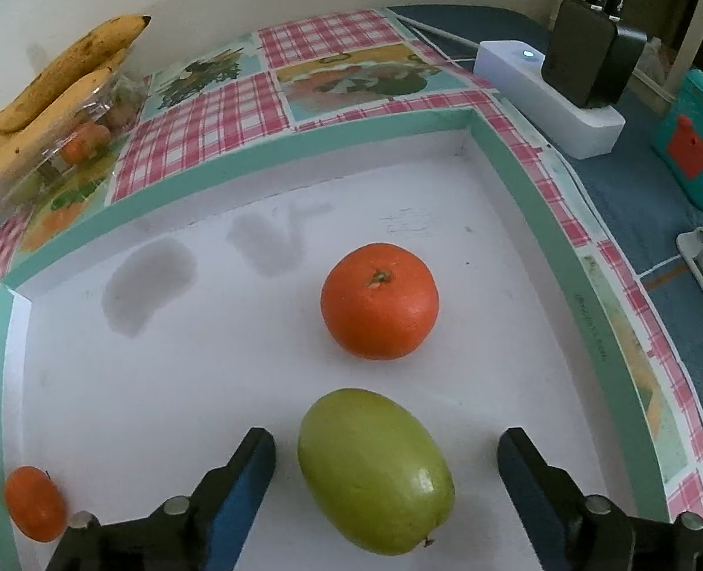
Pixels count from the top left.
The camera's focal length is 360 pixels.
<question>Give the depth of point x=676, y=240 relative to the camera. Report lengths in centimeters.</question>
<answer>About 14.7 centimeters.</answer>
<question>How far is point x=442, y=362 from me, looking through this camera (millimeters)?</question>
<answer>About 125 millimeters.</answer>
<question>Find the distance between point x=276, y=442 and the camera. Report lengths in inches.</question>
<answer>About 4.6 inches.</answer>
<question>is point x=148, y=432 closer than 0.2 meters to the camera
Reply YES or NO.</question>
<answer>YES.</answer>
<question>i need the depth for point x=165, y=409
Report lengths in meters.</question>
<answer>About 0.127 meters.</answer>
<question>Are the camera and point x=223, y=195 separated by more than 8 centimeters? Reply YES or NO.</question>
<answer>YES.</answer>
